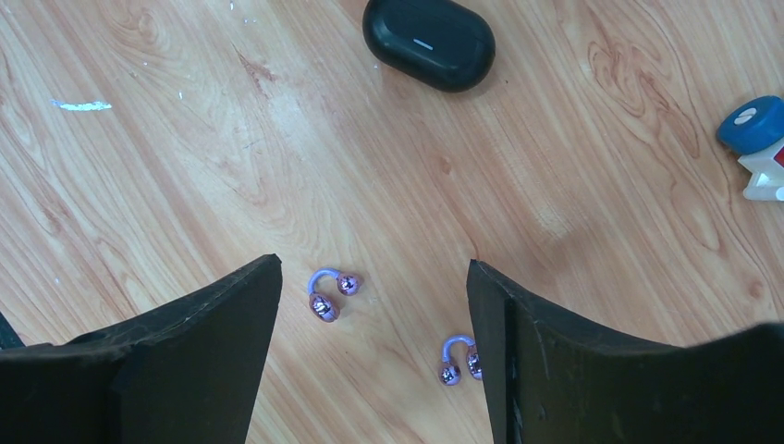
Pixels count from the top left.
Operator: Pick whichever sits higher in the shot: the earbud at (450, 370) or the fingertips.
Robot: The fingertips are higher in the shot.
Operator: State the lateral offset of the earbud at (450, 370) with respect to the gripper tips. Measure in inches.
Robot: The TCP must translate sideways to align with the earbud at (450, 370), by 1.6 in right.
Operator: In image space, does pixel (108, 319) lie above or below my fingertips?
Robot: In the photo, pixel (108, 319) is below the fingertips.
